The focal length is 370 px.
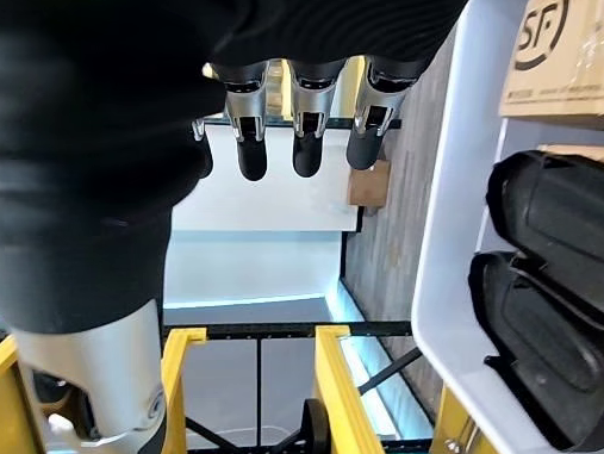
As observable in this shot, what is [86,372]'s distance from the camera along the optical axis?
6.7 cm

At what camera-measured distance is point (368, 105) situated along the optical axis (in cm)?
15.1

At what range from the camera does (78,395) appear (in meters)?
0.068

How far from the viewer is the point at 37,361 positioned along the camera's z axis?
65mm

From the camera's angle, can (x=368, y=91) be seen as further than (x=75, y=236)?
Yes

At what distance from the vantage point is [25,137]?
0.046 meters

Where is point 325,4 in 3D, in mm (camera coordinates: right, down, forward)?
(4, -41, 70)

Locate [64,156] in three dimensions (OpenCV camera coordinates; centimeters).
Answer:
(-3.1, -0.9, 4.9)

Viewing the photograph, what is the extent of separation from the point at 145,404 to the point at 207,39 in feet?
0.236

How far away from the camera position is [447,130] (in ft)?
1.490

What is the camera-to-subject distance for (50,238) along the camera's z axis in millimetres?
53

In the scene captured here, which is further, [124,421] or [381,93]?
[381,93]

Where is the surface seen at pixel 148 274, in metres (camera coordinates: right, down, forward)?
(-0.028, 0.009, 0.067)

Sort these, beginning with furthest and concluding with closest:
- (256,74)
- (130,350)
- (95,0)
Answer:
(256,74)
(130,350)
(95,0)

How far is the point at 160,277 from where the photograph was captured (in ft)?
0.237

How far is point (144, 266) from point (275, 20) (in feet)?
0.166

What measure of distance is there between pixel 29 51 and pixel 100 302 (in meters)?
0.038

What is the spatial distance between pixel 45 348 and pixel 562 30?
1.425 feet

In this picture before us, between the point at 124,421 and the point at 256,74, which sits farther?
the point at 256,74

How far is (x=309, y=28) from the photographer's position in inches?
2.98

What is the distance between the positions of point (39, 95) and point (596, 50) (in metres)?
0.399

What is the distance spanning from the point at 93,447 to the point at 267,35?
3.57 inches

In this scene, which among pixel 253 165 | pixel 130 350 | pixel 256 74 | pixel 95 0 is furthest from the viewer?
pixel 253 165
